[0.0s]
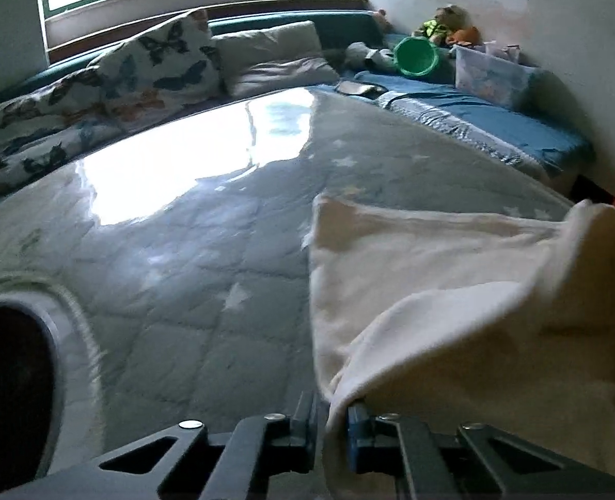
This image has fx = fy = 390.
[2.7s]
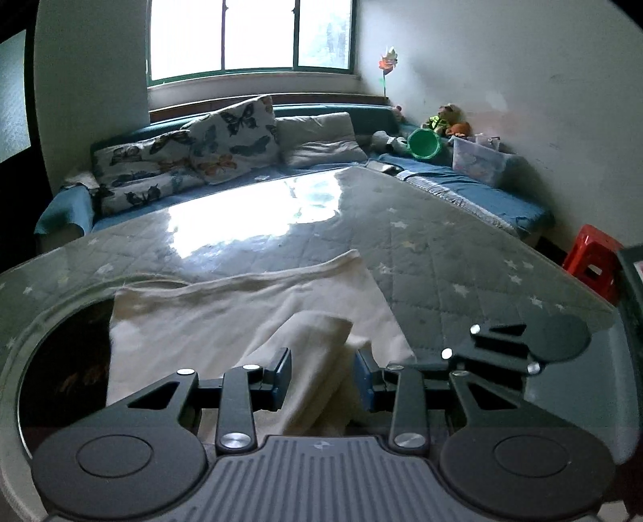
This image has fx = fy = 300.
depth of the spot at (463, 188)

155.8 cm.

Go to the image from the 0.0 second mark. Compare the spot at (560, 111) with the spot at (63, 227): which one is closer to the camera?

The spot at (63, 227).

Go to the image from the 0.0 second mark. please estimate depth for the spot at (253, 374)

20.8 cm.

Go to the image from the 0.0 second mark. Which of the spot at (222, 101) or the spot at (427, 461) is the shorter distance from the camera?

The spot at (427, 461).

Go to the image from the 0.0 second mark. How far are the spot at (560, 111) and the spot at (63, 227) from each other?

209.8 cm.

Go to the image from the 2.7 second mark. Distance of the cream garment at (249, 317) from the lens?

27.3 cm.

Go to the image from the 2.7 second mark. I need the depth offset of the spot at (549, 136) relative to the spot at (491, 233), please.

88.5 cm.

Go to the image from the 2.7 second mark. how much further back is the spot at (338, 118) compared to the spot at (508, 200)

40.5 cm.

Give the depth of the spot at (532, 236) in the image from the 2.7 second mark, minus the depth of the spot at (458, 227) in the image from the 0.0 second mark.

109.3 cm.

